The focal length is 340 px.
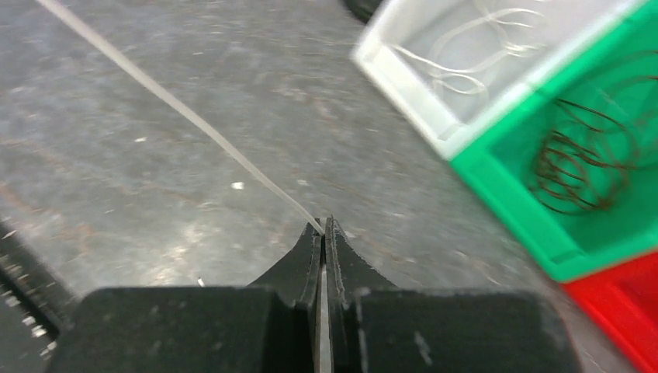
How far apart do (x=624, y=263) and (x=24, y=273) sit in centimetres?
44.5

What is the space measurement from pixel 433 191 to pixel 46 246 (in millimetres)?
328

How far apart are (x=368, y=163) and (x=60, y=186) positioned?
10.49 inches

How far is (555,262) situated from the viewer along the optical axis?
24.1cm

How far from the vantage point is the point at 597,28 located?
233 millimetres

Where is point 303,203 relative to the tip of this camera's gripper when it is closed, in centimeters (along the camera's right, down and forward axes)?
(-1.9, -0.4, 13.6)

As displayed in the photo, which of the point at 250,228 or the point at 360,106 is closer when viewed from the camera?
the point at 250,228

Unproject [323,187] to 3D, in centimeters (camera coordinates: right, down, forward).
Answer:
(-0.3, 0.1, 28.8)

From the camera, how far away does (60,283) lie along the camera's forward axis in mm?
271

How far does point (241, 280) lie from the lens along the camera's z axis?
0.271 meters

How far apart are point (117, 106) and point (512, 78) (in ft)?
1.180

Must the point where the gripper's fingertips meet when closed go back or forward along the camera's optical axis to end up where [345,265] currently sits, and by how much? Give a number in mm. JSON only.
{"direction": "back", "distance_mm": 57}

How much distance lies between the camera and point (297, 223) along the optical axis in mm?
281

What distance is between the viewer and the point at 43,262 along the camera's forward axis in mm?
273

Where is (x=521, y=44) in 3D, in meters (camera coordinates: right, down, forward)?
(0.182, -0.133, 0.312)

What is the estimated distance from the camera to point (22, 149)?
0.962ft

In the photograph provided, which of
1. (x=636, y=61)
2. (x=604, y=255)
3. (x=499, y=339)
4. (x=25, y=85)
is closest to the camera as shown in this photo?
(x=499, y=339)

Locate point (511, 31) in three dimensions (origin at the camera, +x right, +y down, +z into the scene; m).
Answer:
(0.174, -0.147, 0.314)

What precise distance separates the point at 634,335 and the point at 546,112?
182 millimetres

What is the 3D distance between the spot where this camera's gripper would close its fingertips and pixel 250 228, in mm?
146

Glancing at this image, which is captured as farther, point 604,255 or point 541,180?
point 541,180

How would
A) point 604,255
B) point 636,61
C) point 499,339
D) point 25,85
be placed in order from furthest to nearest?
point 25,85
point 636,61
point 604,255
point 499,339

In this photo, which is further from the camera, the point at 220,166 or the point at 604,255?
the point at 220,166

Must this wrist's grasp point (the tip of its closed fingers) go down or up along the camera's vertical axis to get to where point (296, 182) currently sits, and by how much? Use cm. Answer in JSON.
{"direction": "up", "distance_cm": 2.1}

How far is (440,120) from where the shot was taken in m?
0.259

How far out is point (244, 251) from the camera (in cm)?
27.6

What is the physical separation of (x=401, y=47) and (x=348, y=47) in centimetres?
5.0
